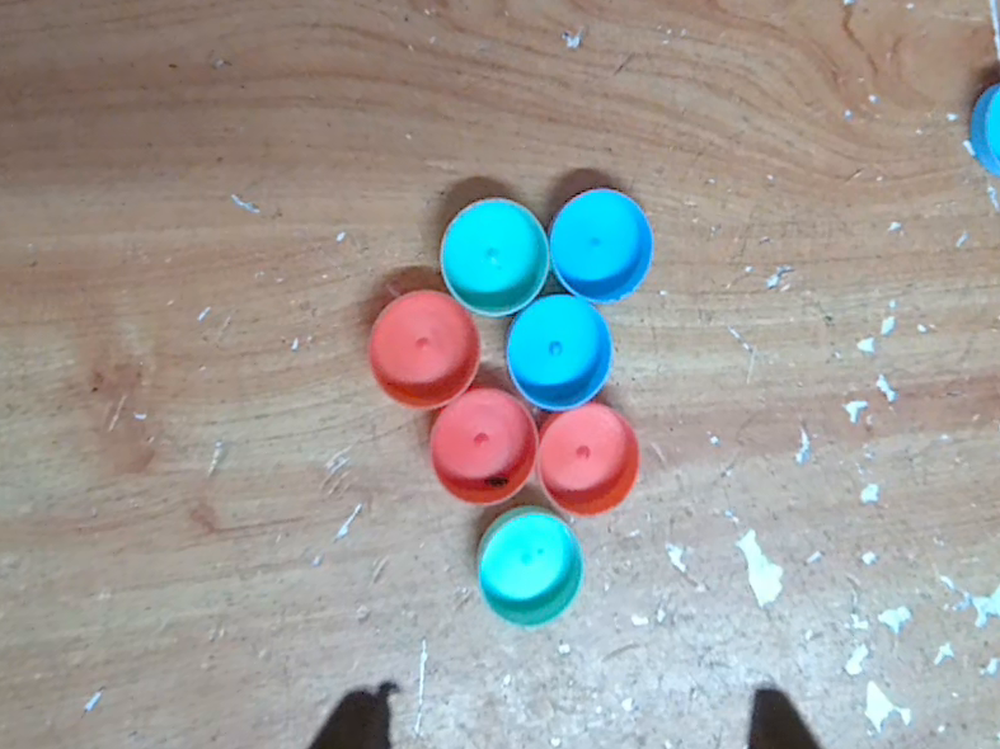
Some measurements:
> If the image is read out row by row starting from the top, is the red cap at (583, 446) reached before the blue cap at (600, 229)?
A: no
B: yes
A: no
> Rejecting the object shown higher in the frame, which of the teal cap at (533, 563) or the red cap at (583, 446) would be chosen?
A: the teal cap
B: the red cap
A: the teal cap
